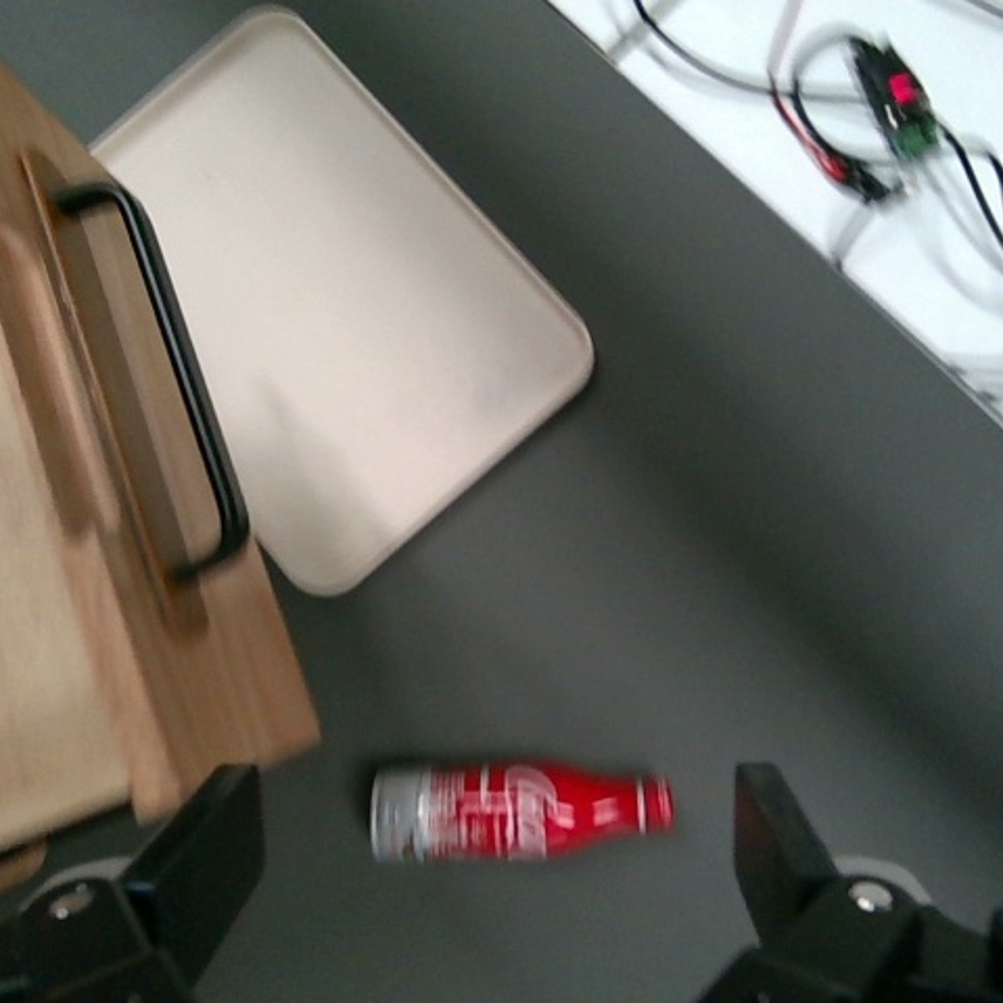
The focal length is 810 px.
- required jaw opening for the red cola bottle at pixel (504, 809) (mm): 57
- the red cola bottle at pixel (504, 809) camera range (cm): 49
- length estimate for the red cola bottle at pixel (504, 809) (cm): 19
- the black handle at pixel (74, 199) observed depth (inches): 12
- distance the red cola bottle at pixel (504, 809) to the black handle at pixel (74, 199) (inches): 15
